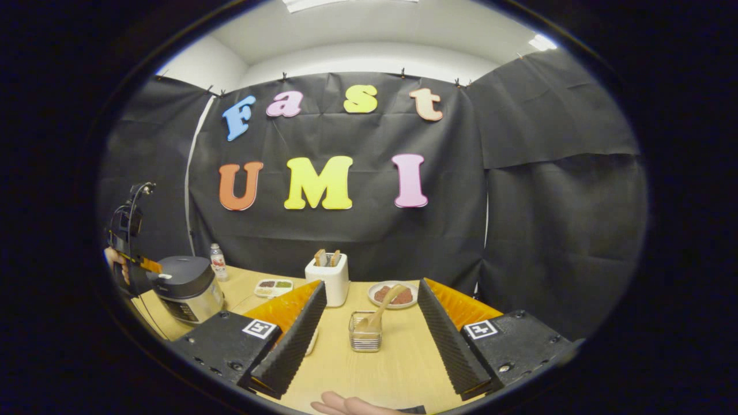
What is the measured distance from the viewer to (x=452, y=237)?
91.1cm

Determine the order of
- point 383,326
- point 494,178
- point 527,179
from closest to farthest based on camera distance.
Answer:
point 383,326, point 527,179, point 494,178

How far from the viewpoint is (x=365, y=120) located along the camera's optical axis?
0.935 metres

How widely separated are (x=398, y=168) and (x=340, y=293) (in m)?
0.707

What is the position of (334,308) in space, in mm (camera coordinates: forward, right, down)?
(557, -125, 384)

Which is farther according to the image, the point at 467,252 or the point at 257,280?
the point at 467,252

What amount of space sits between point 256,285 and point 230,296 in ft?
0.468

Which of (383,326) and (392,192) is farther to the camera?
(392,192)

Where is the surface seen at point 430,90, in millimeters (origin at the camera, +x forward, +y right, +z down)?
(982, 415, -953)

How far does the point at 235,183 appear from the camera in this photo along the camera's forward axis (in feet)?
2.797

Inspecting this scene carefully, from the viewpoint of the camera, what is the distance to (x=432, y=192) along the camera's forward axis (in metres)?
0.924

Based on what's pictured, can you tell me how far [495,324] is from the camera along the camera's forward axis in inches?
2.36

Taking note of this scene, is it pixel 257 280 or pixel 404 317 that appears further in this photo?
pixel 257 280

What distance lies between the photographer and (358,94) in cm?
94.1

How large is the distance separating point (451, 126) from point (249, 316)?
3.982 feet

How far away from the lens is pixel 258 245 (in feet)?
2.877

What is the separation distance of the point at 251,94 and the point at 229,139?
39.3 centimetres

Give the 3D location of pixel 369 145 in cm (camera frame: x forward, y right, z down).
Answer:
(93.9, -0.5, -39.8)

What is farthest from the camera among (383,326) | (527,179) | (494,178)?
(494,178)

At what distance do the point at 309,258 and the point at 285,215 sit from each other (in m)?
0.281

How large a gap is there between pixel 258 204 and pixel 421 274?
97.8cm

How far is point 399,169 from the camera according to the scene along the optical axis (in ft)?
3.011

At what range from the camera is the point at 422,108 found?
3.147 ft
